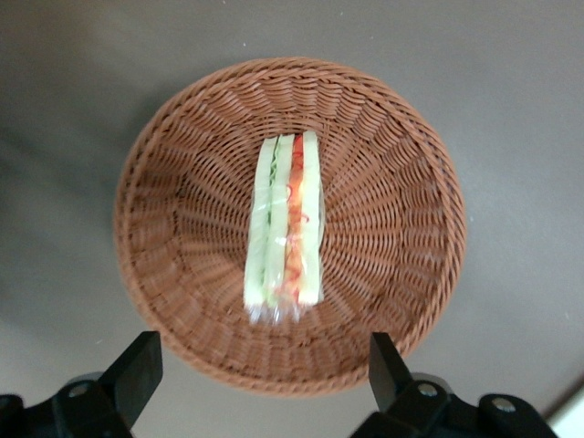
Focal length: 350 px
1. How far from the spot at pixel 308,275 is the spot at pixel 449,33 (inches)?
Straight line: 9.6 inches.
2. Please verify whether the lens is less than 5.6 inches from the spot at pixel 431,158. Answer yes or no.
no
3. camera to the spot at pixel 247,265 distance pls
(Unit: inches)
About 9.4 inches.
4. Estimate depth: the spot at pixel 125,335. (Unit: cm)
Around 37.6 centimetres.
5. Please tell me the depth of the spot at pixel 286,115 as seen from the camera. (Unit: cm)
It's 30.9 centimetres away.
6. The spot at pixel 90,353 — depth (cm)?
Roughly 38.2 centimetres from the viewpoint.
